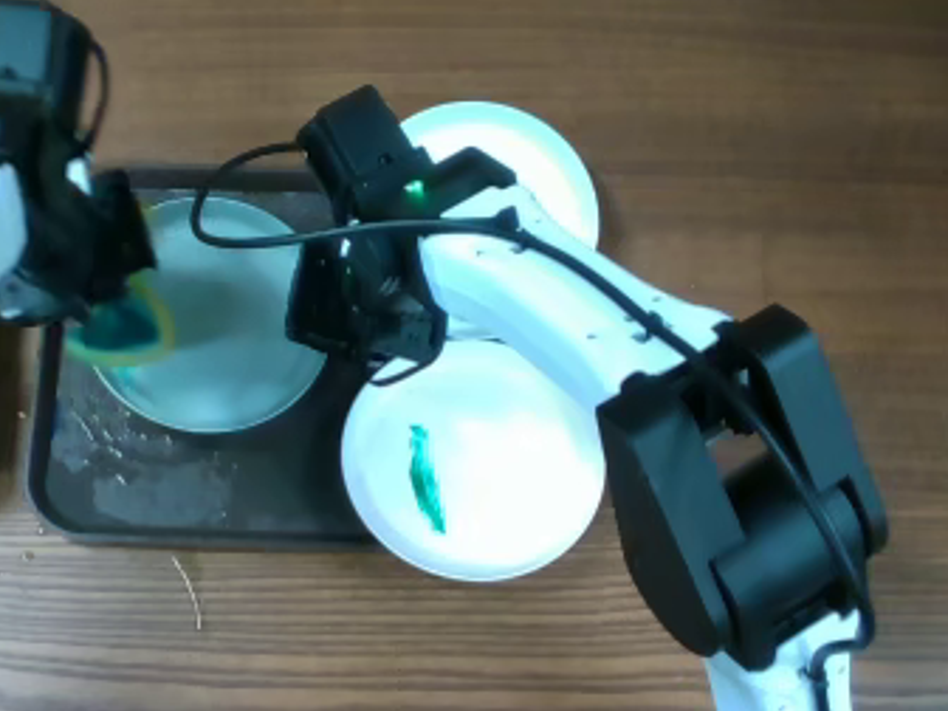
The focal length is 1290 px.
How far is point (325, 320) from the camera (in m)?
0.84
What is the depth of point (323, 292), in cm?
85.0
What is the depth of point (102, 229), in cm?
77.0
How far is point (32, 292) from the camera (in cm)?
77.8
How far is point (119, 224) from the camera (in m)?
0.78
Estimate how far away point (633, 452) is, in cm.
50.8
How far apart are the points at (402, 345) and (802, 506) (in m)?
0.36
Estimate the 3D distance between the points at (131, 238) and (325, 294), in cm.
14.2
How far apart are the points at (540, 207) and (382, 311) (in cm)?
18.0
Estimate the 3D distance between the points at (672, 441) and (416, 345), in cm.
36.1
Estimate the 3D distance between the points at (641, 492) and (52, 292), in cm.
40.0
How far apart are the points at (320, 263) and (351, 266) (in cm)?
3.5
